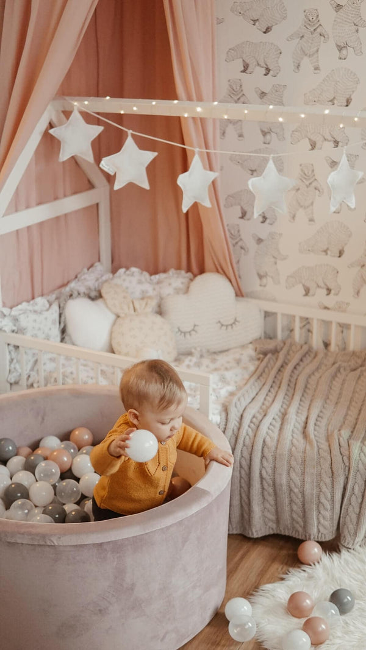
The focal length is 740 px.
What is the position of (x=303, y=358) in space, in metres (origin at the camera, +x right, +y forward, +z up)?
(0.50, 3.08, -0.14)

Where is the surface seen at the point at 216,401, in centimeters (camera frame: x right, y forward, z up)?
(12, 270, -28)

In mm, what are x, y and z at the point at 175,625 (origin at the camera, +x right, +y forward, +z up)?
(-20, 1981, -808)

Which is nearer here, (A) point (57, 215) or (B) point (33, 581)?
(B) point (33, 581)

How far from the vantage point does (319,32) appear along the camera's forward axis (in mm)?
2889

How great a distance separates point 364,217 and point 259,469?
118 centimetres

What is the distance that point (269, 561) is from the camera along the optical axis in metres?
2.43

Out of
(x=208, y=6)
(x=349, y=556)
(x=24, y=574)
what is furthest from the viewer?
(x=208, y=6)

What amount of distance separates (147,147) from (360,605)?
7.03ft

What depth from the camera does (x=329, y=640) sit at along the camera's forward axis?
2018 mm

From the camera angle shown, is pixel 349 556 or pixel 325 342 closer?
pixel 349 556

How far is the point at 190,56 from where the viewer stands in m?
2.83

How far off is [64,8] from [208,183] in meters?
0.78

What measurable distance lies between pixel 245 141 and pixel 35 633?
2153 mm

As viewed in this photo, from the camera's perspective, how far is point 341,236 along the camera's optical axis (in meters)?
3.10

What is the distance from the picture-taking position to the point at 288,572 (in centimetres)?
236

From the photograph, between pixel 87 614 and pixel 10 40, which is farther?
pixel 10 40

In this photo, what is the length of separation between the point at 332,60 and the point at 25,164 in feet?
4.13

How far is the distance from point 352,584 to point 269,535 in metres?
0.42

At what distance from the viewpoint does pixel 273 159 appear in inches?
124

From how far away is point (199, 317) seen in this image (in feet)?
10.3

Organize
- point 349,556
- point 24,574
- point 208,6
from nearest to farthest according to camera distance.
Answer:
1. point 24,574
2. point 349,556
3. point 208,6

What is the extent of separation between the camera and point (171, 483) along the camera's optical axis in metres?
2.22
